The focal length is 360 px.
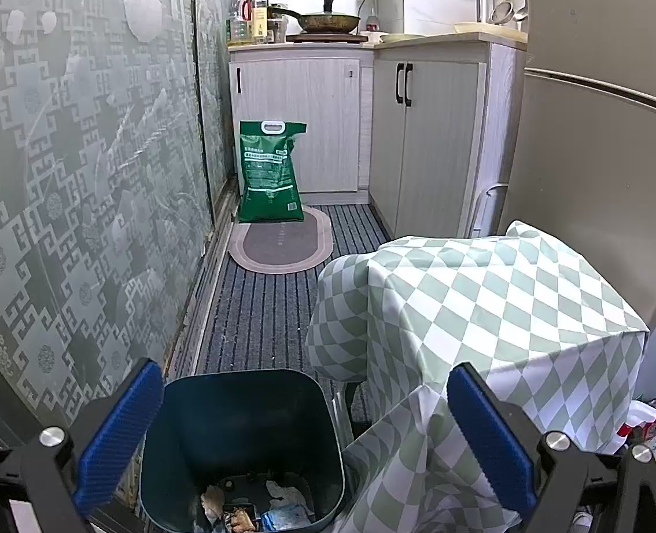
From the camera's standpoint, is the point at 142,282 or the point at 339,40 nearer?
the point at 142,282

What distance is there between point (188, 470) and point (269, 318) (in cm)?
54.3

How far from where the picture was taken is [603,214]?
390 mm

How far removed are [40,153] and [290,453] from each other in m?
0.569

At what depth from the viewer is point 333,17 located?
1.358 metres

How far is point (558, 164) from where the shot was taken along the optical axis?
0.474 meters

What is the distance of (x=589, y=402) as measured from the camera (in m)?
0.266

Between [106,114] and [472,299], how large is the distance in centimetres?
51.2

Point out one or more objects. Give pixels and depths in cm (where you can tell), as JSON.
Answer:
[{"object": "fridge", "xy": [612, 111]}, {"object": "dark teal trash bin", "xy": [242, 436], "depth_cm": 50.4}, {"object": "mat", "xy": [281, 247], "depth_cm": 128.7}, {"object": "checkered tablecloth", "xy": [479, 308], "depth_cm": 30.9}, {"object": "green sack", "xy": [268, 181], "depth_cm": 140.3}]

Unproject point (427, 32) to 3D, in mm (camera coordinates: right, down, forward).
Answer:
(445, -987, 1229)

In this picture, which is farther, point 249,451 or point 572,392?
point 249,451

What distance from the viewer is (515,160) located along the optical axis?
1.955 ft

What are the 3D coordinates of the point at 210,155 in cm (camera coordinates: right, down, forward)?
(-42.8, -40.9, 120.7)

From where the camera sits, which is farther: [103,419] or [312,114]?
[312,114]

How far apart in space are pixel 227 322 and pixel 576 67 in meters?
0.981

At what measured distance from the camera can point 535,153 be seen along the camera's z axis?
53.2 cm

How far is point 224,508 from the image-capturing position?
49.4 cm

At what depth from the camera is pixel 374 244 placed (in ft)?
4.402
